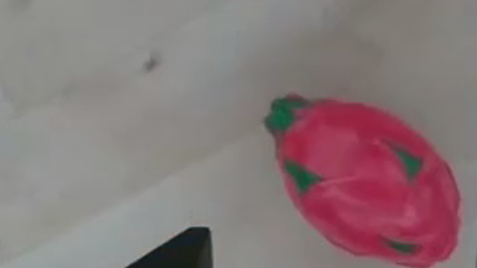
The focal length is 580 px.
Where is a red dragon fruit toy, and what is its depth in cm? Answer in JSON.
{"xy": [367, 181], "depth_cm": 18.0}
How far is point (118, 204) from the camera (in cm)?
22.0
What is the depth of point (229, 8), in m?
0.211
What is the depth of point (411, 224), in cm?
18.2
